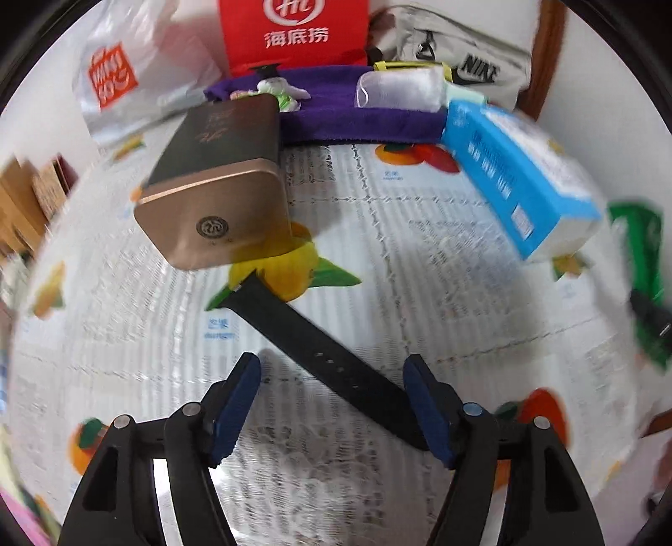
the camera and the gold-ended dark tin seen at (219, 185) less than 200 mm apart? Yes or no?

Yes

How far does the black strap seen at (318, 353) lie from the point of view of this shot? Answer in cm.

12.3 cm

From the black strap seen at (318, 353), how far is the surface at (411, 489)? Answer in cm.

8.3 cm

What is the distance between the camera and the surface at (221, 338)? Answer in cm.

12.6 cm

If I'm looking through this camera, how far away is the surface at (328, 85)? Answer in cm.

29.2 cm

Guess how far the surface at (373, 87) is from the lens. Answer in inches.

8.9 in

